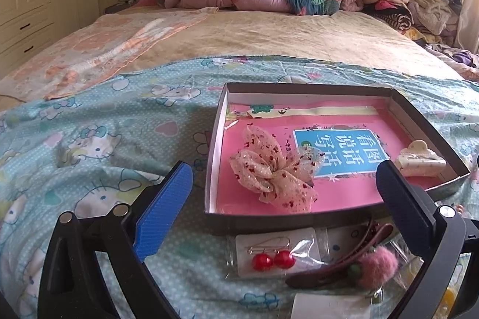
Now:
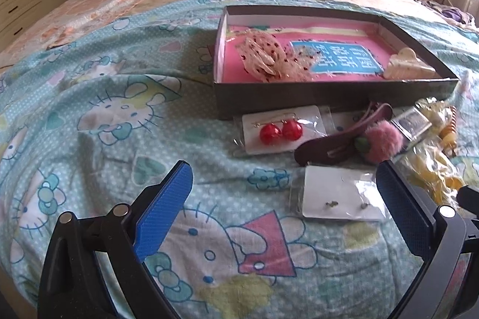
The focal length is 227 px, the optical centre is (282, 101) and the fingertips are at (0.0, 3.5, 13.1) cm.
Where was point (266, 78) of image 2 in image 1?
[262, 194]
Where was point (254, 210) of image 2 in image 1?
out of view
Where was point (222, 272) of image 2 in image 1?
out of view
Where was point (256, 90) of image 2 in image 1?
[249, 218]
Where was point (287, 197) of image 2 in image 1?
[276, 317]
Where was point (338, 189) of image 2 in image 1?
[324, 316]
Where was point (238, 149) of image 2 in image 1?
[231, 271]
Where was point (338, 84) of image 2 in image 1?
[336, 211]
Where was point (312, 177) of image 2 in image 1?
[300, 305]
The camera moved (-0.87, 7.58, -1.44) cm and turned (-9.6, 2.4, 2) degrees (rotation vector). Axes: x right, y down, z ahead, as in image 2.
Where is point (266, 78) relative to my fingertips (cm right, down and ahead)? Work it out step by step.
In image 1: (262, 194)
Lens distortion: too large to triangulate
Estimated depth: about 22.1 cm
Right of the camera = (x - centre x) * depth / focal length = (266 - 282) * 22.1 / 227 = -1.6 cm
Down from the camera = (y - centre y) * depth / focal length = (78 - 101) * 22.1 / 227 = -2.2 cm
From the fingertips = (right, down, depth) - fingertips = (-1.6, -2.2, 22.1) - (0.0, 3.5, 13.1) = (-1.6, -5.7, 9.0) cm
Between the fingers? no
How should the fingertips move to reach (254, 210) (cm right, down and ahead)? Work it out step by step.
In image 1: out of view, so can't triangulate
Estimated depth: about 14.2 cm
Right of the camera: about -2.0 cm
Down from the camera: about 7.4 cm
From the fingertips = (right, down, depth) - fingertips = (-2.0, 7.4, 14.2) - (0.0, 3.5, 13.1) = (-2.0, 3.9, 1.1) cm
Between the fingers? no
